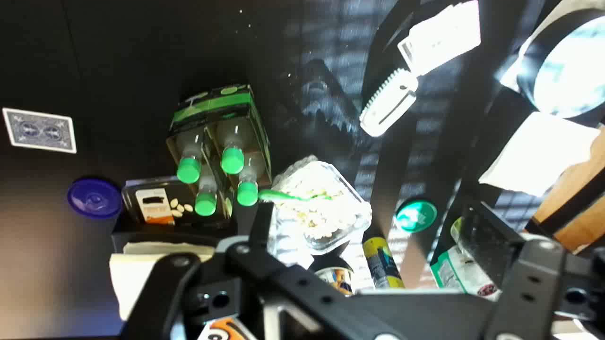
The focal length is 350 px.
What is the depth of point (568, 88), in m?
0.541
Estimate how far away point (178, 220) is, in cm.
64.7
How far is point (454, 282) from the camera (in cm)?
77.2
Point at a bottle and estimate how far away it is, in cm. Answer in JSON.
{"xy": [234, 129], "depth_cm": 44.5}
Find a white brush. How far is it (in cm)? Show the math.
Pixel: (393, 98)
Opposite edges: (365, 130), (413, 75)
Size in the image = √((413 − 365)² + (130 − 75)²) = 73 px
Physical size ≈ 11.0 cm
Distance from the camera = focal length × physical size / size in the image = 350 × 11.0 / 73 = 52.7 cm
